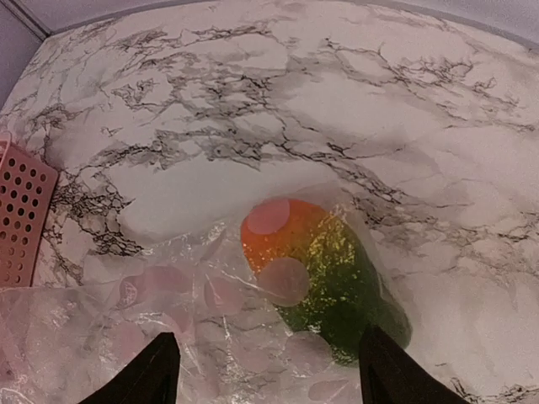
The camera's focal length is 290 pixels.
Q: how far are the fingertips from the pink basket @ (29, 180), in centimeters? Tell me briefly.

30.6 centimetres away.

